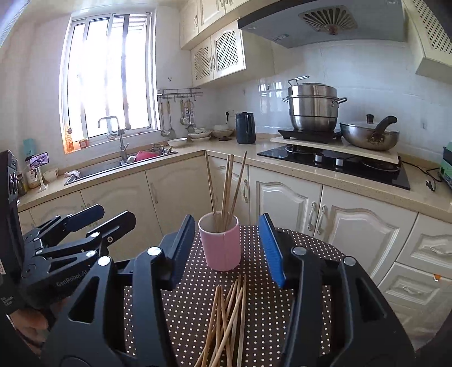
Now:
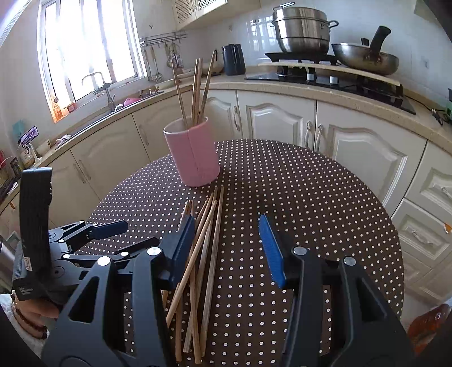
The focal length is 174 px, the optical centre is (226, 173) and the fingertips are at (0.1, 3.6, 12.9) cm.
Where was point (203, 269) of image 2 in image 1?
[234, 338]
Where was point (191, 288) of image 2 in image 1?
[227, 352]
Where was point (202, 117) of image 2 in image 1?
[232, 216]
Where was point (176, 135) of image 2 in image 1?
[213, 237]
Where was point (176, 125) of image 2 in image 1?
[208, 219]
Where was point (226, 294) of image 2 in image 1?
[252, 357]
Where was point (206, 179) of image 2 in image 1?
[230, 266]
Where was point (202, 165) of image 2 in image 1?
[229, 257]
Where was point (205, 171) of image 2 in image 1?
[230, 261]
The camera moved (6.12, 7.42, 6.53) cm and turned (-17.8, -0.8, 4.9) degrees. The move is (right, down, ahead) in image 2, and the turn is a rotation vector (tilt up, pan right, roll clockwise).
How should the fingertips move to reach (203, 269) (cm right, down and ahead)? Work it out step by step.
Same point in image 1: (234, 338)
Lens distortion: too large to triangulate
Estimated depth ≈ 18.1 cm
Right of the camera ≈ -2.7 cm
Down from the camera ≈ 11.2 cm
From the fingertips = (right, down, depth) − fingertips = (-2.7, 11.2, 18.1) − (0.1, 3.6, 12.9) = (-2.8, 7.6, 5.2) cm
Between the fingers? no
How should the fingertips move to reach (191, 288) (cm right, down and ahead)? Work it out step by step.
Same point in image 1: (227, 352)
Lens distortion: too large to triangulate
Estimated depth ≈ 15.6 cm
Right of the camera ≈ -3.8 cm
Down from the camera ≈ 12.5 cm
From the fingertips = (right, down, depth) − fingertips = (-3.8, 12.5, 15.6) − (0.1, 3.6, 12.9) = (-3.9, 8.9, 2.7) cm
Between the fingers? no
